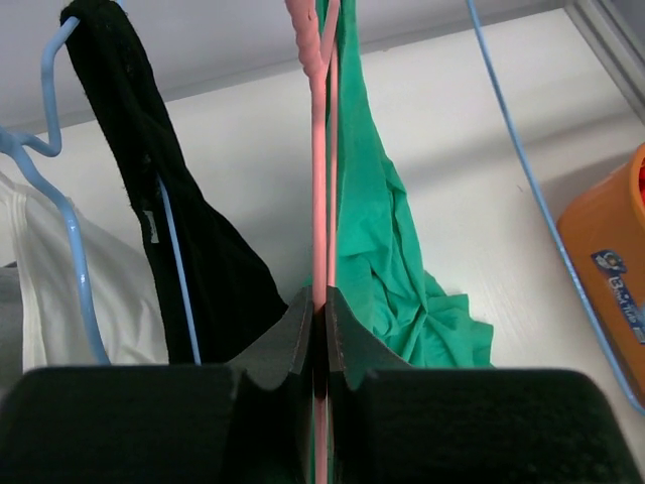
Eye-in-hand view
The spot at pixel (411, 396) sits 3.2 cm from the camera.
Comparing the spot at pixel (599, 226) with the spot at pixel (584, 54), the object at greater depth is the spot at pixel (584, 54).
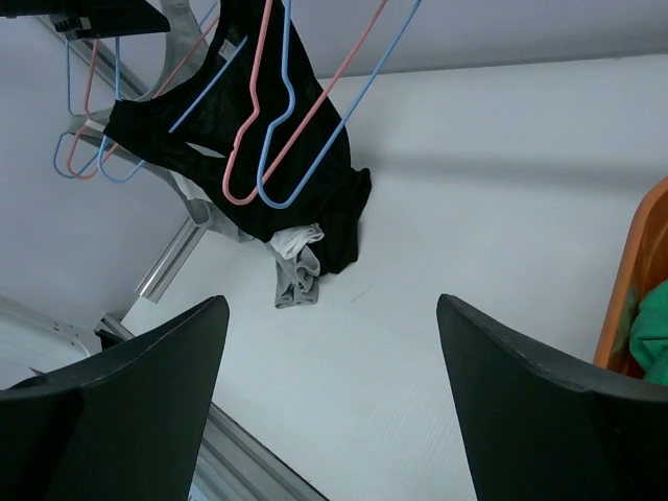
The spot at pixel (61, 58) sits 69.6 cm from the camera.
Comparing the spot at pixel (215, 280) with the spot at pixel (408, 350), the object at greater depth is the spot at pixel (215, 280).
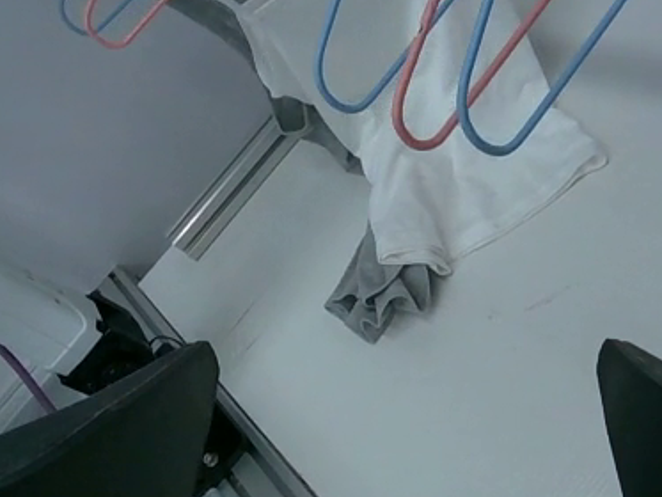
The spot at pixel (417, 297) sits 58.9 cm from the camera.
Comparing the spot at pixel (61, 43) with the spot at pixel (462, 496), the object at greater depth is the spot at pixel (61, 43).
